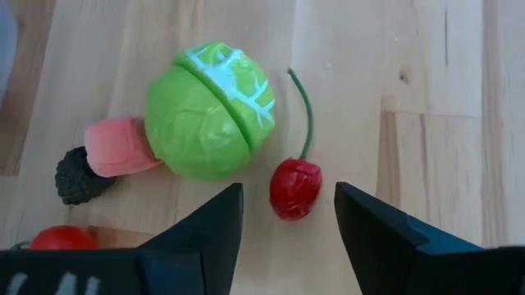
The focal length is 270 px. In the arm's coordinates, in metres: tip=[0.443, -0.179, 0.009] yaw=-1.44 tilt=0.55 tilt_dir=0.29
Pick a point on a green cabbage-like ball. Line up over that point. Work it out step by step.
Green cabbage-like ball: pixel (211, 122)
Spot straight below the gripper: (292, 193)
Gap right in the picture ≈ -0.027 m
Gap up in the picture ≈ 0.023 m
Picture right, in the arm's axes = (cos(yaw), sin(yaw)) = (cos(-1.44), sin(-1.44)) = (0.130, -0.991)
Picture up, in the arm's axes = (-sin(yaw), cos(yaw)) = (0.991, 0.130)
Move = gap right * picture right + gap up * picture up = -0.027 * (0.130, -0.991) + 0.023 * (0.991, 0.130) = (0.019, 0.030) m
Target = tip + move = (0.443, -0.179) + (0.019, 0.030) = (0.462, -0.149) m
Distance to move = sqrt(0.019^2 + 0.030^2) = 0.036 m
Lined up to begin with (within 0.02 m)? 0.036 >= 0.02, so no
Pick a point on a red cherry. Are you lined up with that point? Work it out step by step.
Red cherry: pixel (295, 188)
Spot straight below the gripper: (292, 193)
Gap right in the picture ≈ 0.001 m
Gap up in the picture ≈ 0.002 m
Picture right, in the arm's axes = (cos(yaw), sin(yaw)) = (cos(-1.44), sin(-1.44)) = (0.130, -0.991)
Picture up, in the arm's axes = (-sin(yaw), cos(yaw)) = (0.991, 0.130)
Move = gap right * picture right + gap up * picture up = 0.001 * (0.130, -0.991) + 0.002 * (0.991, 0.130) = (0.002, -0.001) m
Target = tip + move = (0.443, -0.179) + (0.002, -0.001) = (0.445, -0.180) m
Distance to move = sqrt(0.002^2 + (-0.001)^2) = 0.002 m
Lined up (within 0.02 m)? 0.002 < 0.02, so yes
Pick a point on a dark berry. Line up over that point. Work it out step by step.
Dark berry: pixel (78, 175)
Spot straight below the gripper: (292, 193)
Gap right in the picture ≈ -0.092 m
Gap up in the picture ≈ 0.006 m
Picture right, in the arm's axes = (cos(yaw), sin(yaw)) = (cos(-1.44), sin(-1.44)) = (0.130, -0.991)
Picture up, in the arm's axes = (-sin(yaw), cos(yaw)) = (0.991, 0.130)
Move = gap right * picture right + gap up * picture up = -0.092 * (0.130, -0.991) + 0.006 * (0.991, 0.130) = (-0.006, 0.092) m
Target = tip + move = (0.443, -0.179) + (-0.006, 0.092) = (0.437, -0.087) m
Distance to move = sqrt((-0.006)^2 + 0.092^2) = 0.092 m
Lined up to begin with (within 0.02 m)? 0.092 >= 0.02, so no
